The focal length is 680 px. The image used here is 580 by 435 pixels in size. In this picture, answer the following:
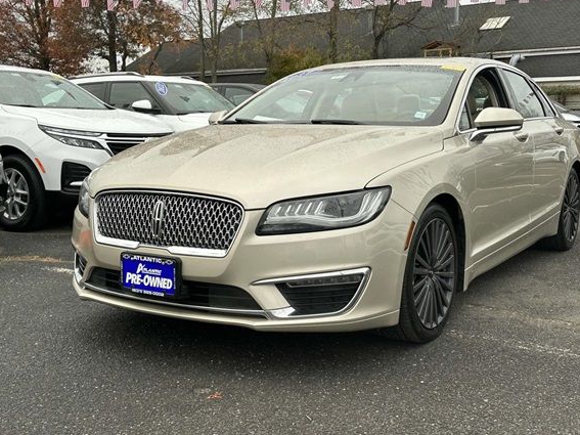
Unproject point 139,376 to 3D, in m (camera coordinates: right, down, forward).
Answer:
(-0.70, 0.73, 3.16)

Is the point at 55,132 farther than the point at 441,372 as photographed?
Yes

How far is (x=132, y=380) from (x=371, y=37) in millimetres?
27813

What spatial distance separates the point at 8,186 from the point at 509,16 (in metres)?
34.1

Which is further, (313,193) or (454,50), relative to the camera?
(454,50)

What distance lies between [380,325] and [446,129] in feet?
4.20

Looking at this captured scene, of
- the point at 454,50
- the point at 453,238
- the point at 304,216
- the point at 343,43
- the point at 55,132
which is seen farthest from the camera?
the point at 454,50

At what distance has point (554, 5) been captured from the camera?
35806 millimetres

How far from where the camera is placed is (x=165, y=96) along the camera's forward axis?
29.8 feet

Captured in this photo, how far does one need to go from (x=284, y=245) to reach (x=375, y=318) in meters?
0.56

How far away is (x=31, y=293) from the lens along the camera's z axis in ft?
14.6

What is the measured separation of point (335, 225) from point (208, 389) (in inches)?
36.1

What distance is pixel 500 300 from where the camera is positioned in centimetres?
437

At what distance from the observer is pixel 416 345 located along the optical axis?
3505 mm

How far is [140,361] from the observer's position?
3320mm

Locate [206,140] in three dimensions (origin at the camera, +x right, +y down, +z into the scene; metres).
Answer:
(-0.47, -0.43, 3.84)

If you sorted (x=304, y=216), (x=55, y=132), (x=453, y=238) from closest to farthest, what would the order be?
(x=304, y=216)
(x=453, y=238)
(x=55, y=132)

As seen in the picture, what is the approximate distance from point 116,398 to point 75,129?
158 inches

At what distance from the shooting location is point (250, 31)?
33139mm

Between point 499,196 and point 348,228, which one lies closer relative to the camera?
point 348,228

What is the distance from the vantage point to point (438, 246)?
11.7 feet

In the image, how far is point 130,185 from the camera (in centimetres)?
327

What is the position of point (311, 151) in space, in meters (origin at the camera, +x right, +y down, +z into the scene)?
(0.11, -0.33, 3.37)
